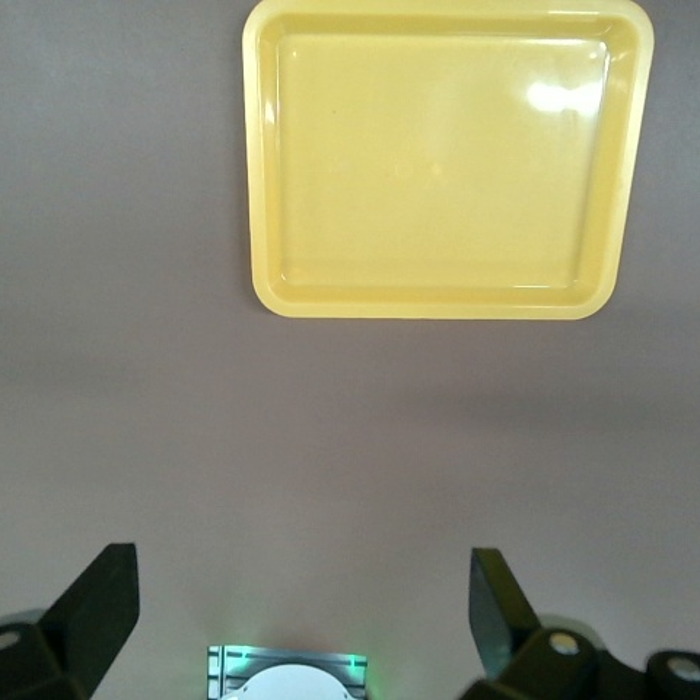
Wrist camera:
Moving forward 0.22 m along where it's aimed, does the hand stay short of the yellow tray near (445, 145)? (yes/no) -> Yes.
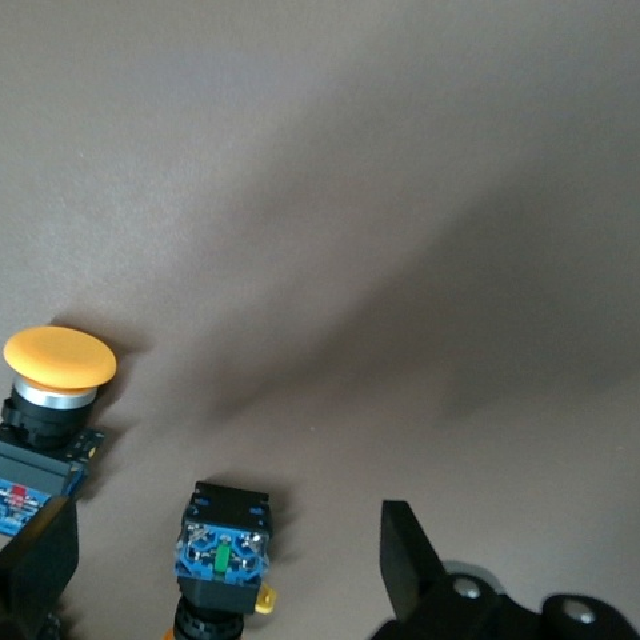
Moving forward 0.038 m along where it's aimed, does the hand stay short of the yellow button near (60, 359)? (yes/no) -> No.
